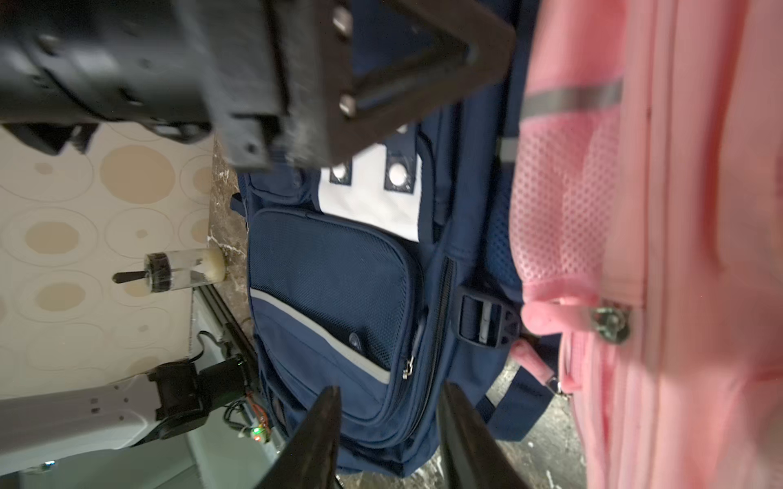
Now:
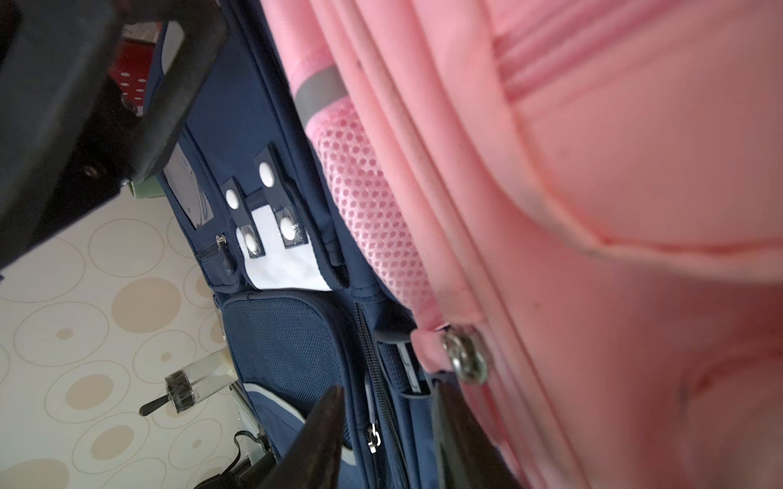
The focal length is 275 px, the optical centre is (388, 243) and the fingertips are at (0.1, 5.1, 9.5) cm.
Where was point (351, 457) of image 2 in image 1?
[386, 377]
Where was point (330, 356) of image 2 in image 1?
[391, 293]
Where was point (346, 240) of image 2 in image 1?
[464, 208]
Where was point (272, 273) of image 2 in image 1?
[351, 204]
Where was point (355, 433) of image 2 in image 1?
[397, 358]
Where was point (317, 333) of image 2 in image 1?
[384, 271]
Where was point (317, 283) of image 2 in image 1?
[404, 230]
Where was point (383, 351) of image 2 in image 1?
[467, 304]
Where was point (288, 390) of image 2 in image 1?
[312, 309]
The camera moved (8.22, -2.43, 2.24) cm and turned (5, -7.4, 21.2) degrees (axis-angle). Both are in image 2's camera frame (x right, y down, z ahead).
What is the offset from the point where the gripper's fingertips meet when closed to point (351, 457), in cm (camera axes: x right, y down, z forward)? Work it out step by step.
In image 1: (386, 377)
Lens distortion: small
Corrected for the turn = (386, 377) rotated by (-5, 7.4, -21.2) degrees = (478, 395)
Shift in x = 478 - 351 = 127 px
Pixels from centre = 478 - 388 = 90 px
Depth = (focal length * move right - pixels from centre * move ahead) / shift = (275 * 8.22 - 90 * 2.24) / 127 = (2260.5 - 201.6) / 127 = 2058.9 / 127 = 16.2 cm
Right of the camera: about -2.2 cm
Down from the camera: about 11.8 cm
Offset = (right, down, depth) - fingertips = (-2.2, 11.8, 16.2) - (0.1, 5.1, 9.5) = (-2.3, 6.7, 6.7) cm
Between the fingers? no
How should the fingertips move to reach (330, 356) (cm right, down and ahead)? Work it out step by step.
In image 1: (391, 293)
Lens distortion: small
Corrected for the turn = (391, 293) rotated by (-5, 7.4, -21.2) degrees = (449, 307)
Shift in x = 449 - 330 = 119 px
Pixels from centre = 449 - 388 = 61 px
Depth = (focal length * move right - pixels from centre * move ahead) / shift = (275 * 8.22 - 61 * 2.24) / 119 = (2260.5 - 136.64) / 119 = 2123.86 / 119 = 17.8 cm
Right of the camera: about -3.8 cm
Down from the camera: about 6.8 cm
Offset = (right, down, depth) - fingertips = (-3.8, 6.8, 17.8) - (0.1, 5.1, 9.5) = (-3.9, 1.7, 8.3) cm
Between the fingers? no
